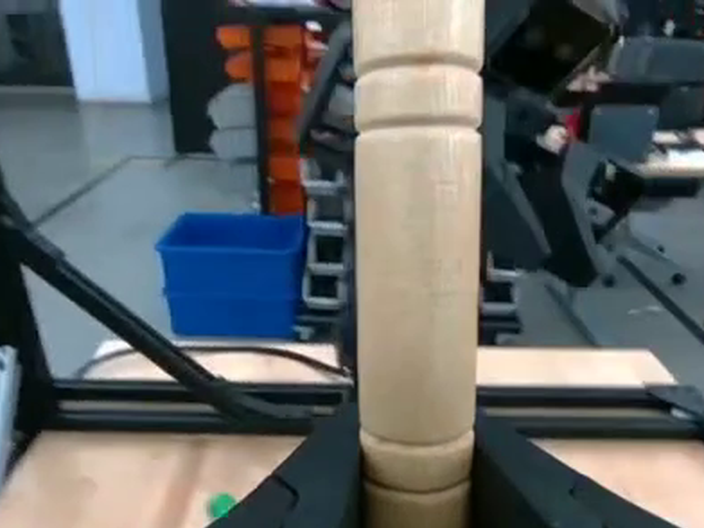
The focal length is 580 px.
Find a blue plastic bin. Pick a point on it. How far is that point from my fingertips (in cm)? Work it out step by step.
Where the fingertips would meet: pixel (402, 425), depth: about 10.9 cm
Blue plastic bin: pixel (228, 252), depth: about 214.6 cm
Forward = object depth - fingertip depth = 214.6 - 10.9 = 203.7 cm
Right of the fingertips: about -44.4 cm
Down from the fingertips: about -29.4 cm
Straight-line distance = sqrt(forward^2 + right^2 + down^2) = sqrt(203.7^2 + (-44.4)^2 + (-29.4)^2) = 210.5 cm
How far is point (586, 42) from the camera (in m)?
0.257
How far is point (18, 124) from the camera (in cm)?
519.0
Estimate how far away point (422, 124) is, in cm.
7.0
